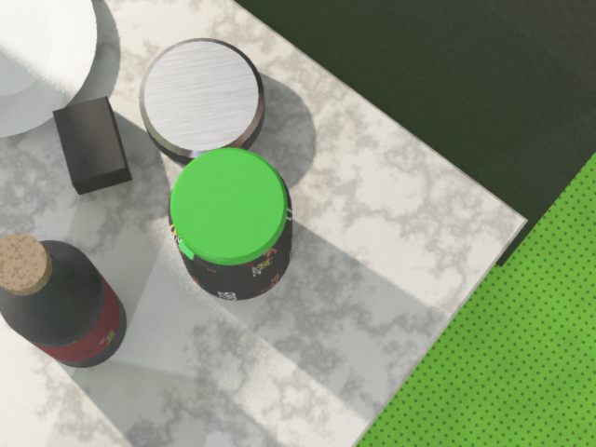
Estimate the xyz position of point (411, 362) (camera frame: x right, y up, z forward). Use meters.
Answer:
(0.076, -0.094, 0.951)

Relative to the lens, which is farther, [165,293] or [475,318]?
[475,318]

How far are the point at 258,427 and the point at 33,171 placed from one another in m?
0.235

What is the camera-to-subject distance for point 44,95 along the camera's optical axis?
3.207 ft

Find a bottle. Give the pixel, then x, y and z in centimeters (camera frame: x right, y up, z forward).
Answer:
[59, 301], at (-13.2, -4.3, 78.3)

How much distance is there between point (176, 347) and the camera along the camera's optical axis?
0.953m

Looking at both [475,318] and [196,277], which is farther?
[475,318]

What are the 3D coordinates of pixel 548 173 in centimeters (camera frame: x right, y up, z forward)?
(22.8, 4.5, 128.6)

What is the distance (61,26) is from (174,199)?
0.722ft

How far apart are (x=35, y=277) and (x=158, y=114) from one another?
0.812 ft

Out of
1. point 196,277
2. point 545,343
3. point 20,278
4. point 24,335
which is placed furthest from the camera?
point 545,343

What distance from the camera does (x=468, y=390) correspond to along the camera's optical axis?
1.656m

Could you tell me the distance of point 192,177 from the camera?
83.8cm

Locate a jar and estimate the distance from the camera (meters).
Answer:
[232,223], 0.832 meters

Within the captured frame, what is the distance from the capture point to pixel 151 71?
0.957 m

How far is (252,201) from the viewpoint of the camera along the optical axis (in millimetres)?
835

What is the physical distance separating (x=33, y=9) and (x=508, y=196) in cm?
59.7

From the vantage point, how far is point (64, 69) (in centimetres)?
98.1

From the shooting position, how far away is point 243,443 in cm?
94.0
